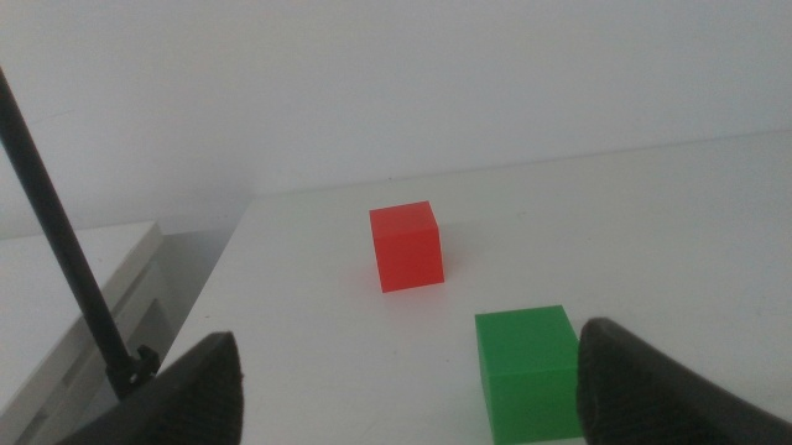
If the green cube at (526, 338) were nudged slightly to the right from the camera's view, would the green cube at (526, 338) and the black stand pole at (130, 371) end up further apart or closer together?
Further apart
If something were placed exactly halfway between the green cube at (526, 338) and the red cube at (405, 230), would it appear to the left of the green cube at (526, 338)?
Yes
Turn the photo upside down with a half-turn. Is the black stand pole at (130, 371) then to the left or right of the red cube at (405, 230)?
Right
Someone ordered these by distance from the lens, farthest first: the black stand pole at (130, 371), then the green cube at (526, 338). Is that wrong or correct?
Correct
